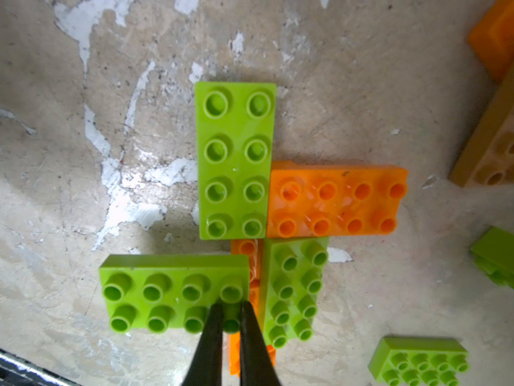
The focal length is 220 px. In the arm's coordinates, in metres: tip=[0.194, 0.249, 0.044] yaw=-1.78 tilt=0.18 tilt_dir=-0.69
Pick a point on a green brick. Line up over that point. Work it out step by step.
Green brick: at (234, 107)
Where the gripper would land: (224, 262)
Gap right in the picture ≈ 0.002 m
Gap up in the picture ≈ 0.080 m
Picture right, in the arm's axes = (cos(yaw), sin(yaw)) = (cos(-1.78), sin(-1.78)) = (-0.208, -0.978)
Picture up, in the arm's axes = (-sin(yaw), cos(yaw)) = (0.978, -0.208)
Move = gap right × picture right + gap up × picture up = 0.002 × (-0.208, -0.978) + 0.080 × (0.978, -0.208) = (0.078, -0.019) m
Target = tip + move = (0.194, 0.249) + (0.078, -0.019) = (0.272, 0.230) m
Length of the move = √(0.078² + (-0.019)²) = 0.080 m
Already lined up (within 0.02 m)? 0.080 ≥ 0.02, so no
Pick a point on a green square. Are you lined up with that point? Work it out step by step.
Green square: at (294, 259)
Where the gripper would land: (224, 262)
Gap right in the picture ≈ 0.032 m
Gap up in the picture ≈ 0.017 m
Picture right, in the arm's axes = (cos(yaw), sin(yaw)) = (cos(-1.78), sin(-1.78)) = (-0.208, -0.978)
Picture up, in the arm's axes = (-sin(yaw), cos(yaw)) = (0.978, -0.208)
Move = gap right × picture right + gap up × picture up = 0.032 × (-0.208, -0.978) + 0.017 × (0.978, -0.208) = (0.010, -0.035) m
Target = tip + move = (0.194, 0.249) + (0.010, -0.035) = (0.204, 0.214) m
Length of the move = √(0.010² + (-0.035)²) = 0.036 m
Lined up (within 0.02 m)? 0.036 ≥ 0.02, so no
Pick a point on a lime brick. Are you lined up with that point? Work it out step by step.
Lime brick: at (412, 361)
Where the gripper would land: (224, 262)
Gap right in the picture ≈ 0.136 m
Gap up in the picture ≈ -0.077 m
Picture right, in the arm's axes = (cos(yaw), sin(yaw)) = (cos(-1.78), sin(-1.78)) = (-0.208, -0.978)
Picture up, in the arm's axes = (-sin(yaw), cos(yaw)) = (0.978, -0.208)
Move = gap right × picture right + gap up × picture up = 0.136 × (-0.208, -0.978) + (-0.077) × (0.978, -0.208) = (-0.104, -0.117) m
Target = tip + move = (0.194, 0.249) + (-0.104, -0.117) = (0.090, 0.132) m
Length of the move = √((-0.104)² + (-0.117)²) = 0.157 m
Lined up (within 0.02 m)? 0.157 ≥ 0.02, so no
